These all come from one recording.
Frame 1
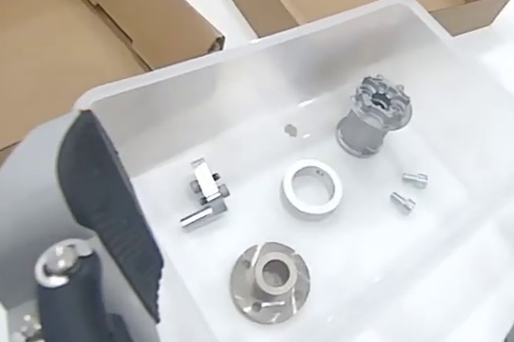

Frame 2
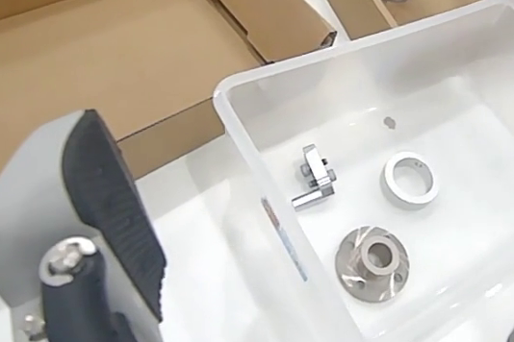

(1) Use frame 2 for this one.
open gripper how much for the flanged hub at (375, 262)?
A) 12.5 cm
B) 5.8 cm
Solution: B
